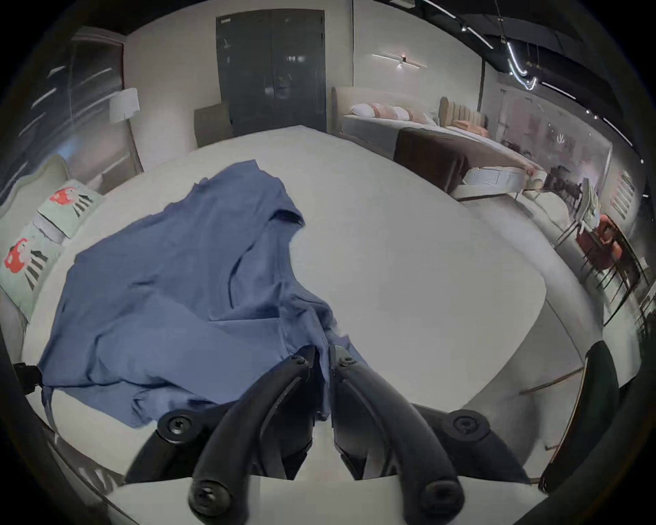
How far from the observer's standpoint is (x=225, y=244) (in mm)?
244

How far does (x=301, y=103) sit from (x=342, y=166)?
268.4 cm

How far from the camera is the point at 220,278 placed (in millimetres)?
205

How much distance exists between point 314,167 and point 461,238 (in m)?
0.365

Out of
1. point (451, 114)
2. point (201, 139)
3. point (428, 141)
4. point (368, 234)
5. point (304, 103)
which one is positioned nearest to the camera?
point (368, 234)

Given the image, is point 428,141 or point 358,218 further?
point 428,141

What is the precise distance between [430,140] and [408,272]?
4.883 ft

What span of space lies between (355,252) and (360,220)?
0.223 feet

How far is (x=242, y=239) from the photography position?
24.9 centimetres

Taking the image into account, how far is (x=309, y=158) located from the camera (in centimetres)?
50.6

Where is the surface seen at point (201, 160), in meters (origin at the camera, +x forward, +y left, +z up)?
(0.642, 0.543, 0.445)

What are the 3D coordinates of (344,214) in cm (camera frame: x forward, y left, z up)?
(29.1, -2.5, 7.6)

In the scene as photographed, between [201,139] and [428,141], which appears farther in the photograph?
[201,139]

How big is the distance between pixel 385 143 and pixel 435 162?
66.4cm

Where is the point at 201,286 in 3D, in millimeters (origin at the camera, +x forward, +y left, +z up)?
(197, 148, -27)

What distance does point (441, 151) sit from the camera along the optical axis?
1081mm

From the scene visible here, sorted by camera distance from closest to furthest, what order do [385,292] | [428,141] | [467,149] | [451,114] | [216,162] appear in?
[385,292]
[216,162]
[467,149]
[428,141]
[451,114]

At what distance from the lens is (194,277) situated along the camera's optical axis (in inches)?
8.11

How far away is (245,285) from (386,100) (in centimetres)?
336.4

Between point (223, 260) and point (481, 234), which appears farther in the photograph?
point (481, 234)

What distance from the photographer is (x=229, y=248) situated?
23.7cm

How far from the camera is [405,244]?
24.4 centimetres

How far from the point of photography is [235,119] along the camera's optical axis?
1.957 metres
